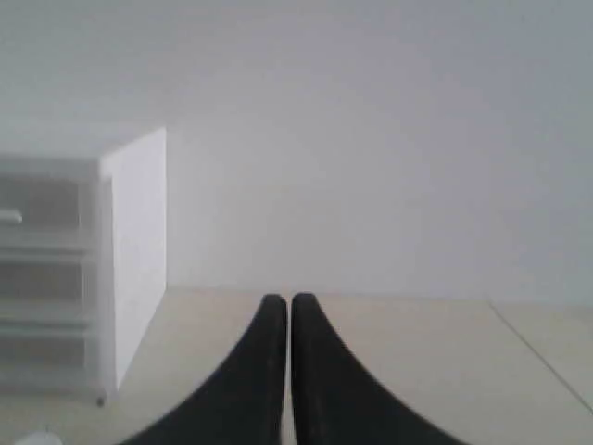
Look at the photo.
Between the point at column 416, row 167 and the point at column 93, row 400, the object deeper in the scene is the point at column 416, row 167.
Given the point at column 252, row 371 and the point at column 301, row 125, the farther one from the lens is the point at column 301, row 125.
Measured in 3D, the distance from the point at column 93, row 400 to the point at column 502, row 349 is 50 cm.
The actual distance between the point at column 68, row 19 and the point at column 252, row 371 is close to 64 cm.
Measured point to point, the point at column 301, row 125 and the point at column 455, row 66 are 22 cm apart.
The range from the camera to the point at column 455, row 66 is 62 cm.
